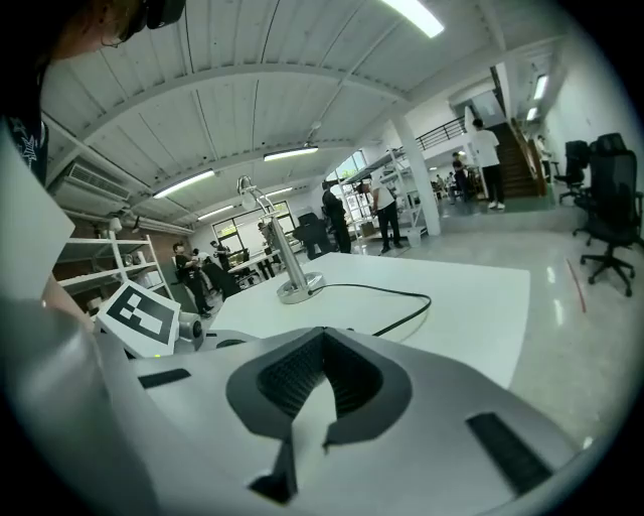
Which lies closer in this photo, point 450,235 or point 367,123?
point 450,235

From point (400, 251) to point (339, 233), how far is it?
45.69 inches

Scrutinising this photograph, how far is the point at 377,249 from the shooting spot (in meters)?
2.937

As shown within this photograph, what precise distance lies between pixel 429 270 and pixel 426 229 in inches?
121.99

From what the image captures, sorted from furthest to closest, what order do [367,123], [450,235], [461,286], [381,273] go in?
[367,123] > [450,235] > [381,273] > [461,286]

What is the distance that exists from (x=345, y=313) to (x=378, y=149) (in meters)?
5.273

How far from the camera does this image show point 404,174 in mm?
2599

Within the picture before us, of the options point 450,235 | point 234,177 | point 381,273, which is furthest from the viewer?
point 234,177

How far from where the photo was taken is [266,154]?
2.397 metres

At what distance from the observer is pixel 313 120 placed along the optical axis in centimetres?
219.4

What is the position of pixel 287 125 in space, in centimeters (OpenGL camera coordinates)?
(-62.9, 224.7, -214.0)

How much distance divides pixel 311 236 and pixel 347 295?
198.1cm

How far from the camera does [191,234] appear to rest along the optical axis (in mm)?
4188

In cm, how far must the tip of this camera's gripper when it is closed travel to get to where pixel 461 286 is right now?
26.7

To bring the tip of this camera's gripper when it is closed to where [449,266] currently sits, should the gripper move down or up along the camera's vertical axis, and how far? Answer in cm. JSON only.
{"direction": "up", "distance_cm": 2.7}

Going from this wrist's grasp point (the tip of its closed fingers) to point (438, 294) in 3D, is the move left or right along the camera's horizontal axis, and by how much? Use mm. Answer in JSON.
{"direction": "right", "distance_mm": 203}

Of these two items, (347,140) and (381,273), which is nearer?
(381,273)

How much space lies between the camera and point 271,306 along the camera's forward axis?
0.420 metres

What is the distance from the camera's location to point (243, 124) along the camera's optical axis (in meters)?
1.740

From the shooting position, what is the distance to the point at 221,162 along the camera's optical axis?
235.2 centimetres

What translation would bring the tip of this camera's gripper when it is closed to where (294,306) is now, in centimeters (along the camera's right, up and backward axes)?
(-6.8, -8.1, -27.0)

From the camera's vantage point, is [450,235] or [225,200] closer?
[450,235]

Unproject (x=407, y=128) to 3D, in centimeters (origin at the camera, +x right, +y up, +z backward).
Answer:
(155.0, 234.2, -212.7)

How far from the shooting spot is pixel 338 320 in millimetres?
265

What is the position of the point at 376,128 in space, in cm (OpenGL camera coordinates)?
(114.1, 269.9, -260.4)

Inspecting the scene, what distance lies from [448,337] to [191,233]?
6196mm

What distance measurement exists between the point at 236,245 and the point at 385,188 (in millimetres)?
4404
